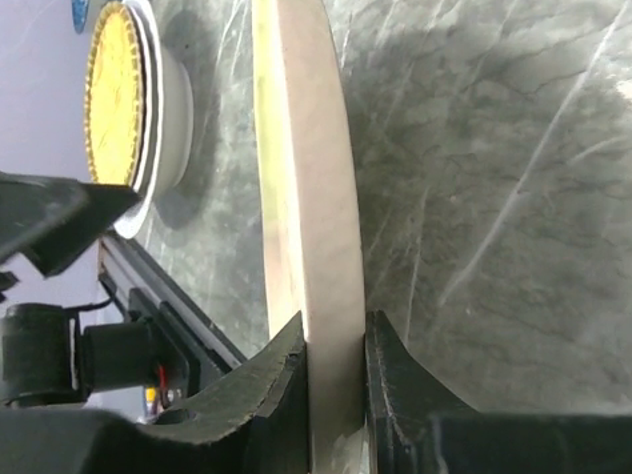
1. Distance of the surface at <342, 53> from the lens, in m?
about 0.270 m
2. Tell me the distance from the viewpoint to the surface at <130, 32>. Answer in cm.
about 41.9 cm
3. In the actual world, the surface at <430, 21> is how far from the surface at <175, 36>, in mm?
about 341 mm
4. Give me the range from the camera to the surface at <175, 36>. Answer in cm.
about 49.4 cm
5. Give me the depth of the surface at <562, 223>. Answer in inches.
about 6.5 in
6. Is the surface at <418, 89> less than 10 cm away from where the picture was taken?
nope
